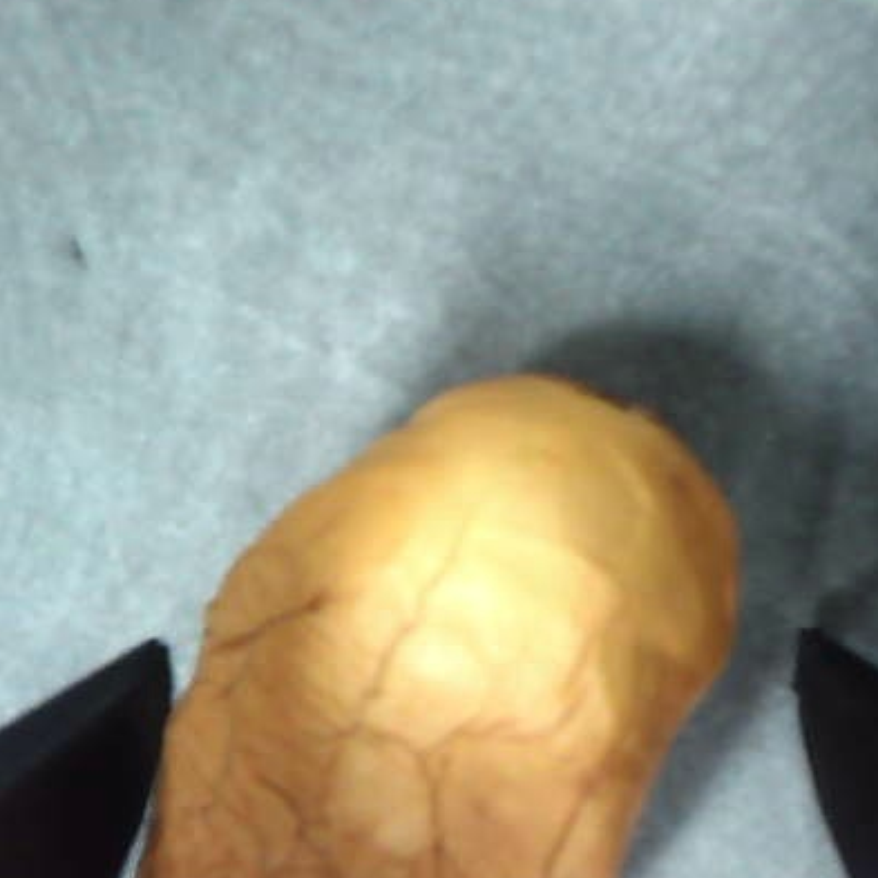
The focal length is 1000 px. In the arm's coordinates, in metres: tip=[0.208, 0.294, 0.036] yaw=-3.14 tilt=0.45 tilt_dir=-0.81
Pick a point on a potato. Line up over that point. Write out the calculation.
Potato: at (459, 653)
Where the gripper would land: (488, 670)
Error right in the image ≈ 0.008 m (measured parallel to the ground, though from here the point appears left of the landing spot)
Error up in the image ≈ 0.012 m
Image right, in the arm's axes = (cos(yaw), sin(yaw)) = (cos(-3.14), sin(-3.14)) = (-1.000, -0.002)
Image up, in the arm's axes = (-sin(yaw), cos(yaw)) = (0.002, -1.000)
Move = error right * image right + error up * image up = 0.008 * (-1.000, -0.002) + 0.012 * (0.002, -1.000) = (-0.008, -0.012) m
Target = tip + move = (0.208, 0.294) + (-0.008, -0.012) = (0.200, 0.282) m
Distance to move = sqrt((-0.008)^2 + (-0.012)^2) = 0.014 m
Lined up before the move (within 0.02 m)? 0.014 < 0.02, so yes
